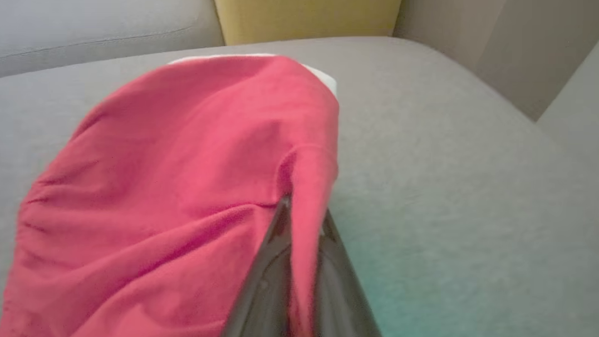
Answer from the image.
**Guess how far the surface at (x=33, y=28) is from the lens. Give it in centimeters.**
42.4 centimeters

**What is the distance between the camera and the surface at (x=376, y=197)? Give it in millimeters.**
185 millimeters

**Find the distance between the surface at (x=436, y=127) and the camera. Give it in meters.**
0.242 meters

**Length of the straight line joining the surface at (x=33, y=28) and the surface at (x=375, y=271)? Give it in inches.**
24.0 inches

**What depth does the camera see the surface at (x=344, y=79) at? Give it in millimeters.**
291 millimeters

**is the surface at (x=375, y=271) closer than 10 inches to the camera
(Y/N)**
Y

